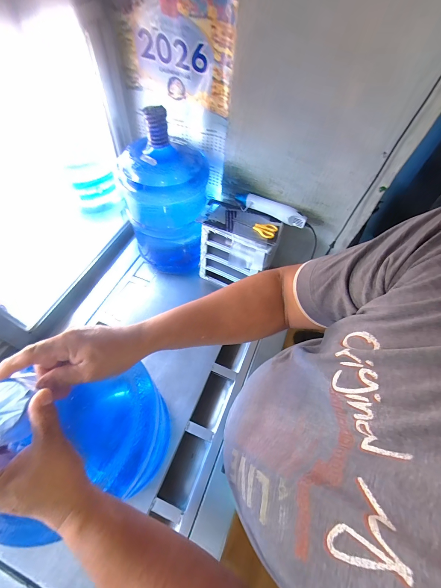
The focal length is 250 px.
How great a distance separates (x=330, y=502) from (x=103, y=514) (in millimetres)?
216

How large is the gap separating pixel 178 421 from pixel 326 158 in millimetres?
778

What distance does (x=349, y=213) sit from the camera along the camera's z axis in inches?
29.27

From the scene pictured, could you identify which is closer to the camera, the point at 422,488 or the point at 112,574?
the point at 422,488

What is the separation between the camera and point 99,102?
67.9cm

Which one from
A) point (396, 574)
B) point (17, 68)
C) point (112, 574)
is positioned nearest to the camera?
point (396, 574)

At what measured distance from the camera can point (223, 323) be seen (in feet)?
1.137

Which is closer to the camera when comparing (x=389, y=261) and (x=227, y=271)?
(x=389, y=261)

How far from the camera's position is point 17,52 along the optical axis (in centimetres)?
59.2

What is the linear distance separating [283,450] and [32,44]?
0.954 metres

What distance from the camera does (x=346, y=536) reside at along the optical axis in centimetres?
18.0

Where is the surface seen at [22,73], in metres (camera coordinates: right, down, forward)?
(-0.486, -0.539, 0.619)

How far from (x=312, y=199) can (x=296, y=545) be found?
743 mm

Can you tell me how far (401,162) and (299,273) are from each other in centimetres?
50.9

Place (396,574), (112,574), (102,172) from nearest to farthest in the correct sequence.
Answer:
(396,574) < (112,574) < (102,172)

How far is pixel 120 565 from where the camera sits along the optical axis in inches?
9.07

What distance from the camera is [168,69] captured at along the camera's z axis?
620 mm

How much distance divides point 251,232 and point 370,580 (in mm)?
665

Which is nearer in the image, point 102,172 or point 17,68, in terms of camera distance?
point 17,68

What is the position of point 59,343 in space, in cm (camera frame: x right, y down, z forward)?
(-16.8, 5.1, 26.5)

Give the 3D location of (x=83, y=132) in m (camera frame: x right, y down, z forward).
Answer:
(-0.403, -0.472, 0.741)

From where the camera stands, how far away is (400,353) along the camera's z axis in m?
0.196

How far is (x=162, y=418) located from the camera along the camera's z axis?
62.9 cm
